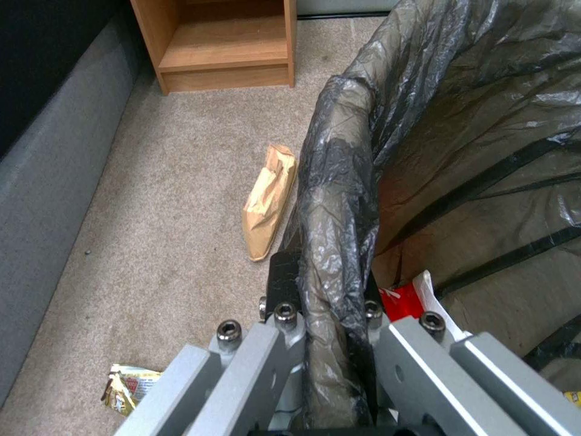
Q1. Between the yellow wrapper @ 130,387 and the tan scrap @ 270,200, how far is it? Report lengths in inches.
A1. approx 12.5 in

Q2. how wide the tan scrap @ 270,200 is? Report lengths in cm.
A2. 7.2 cm or so.

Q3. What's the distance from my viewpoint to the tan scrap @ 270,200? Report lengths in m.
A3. About 0.549 m.

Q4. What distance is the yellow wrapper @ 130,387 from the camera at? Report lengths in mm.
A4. 449 mm, roughly.

